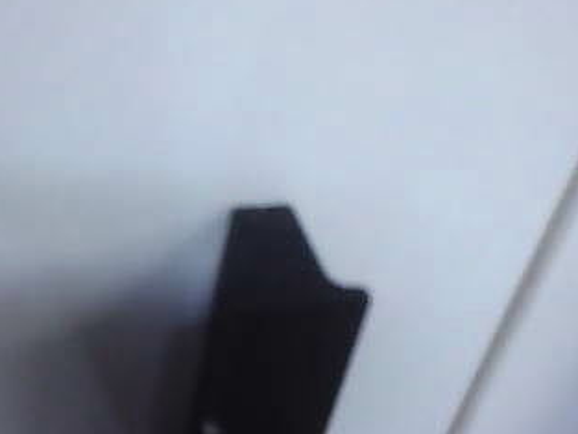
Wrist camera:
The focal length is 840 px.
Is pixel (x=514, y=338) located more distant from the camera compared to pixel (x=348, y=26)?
Yep
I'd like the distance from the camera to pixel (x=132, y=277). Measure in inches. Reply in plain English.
Estimated at 3.3 inches.
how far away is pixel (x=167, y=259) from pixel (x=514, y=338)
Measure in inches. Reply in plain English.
~1.9 inches
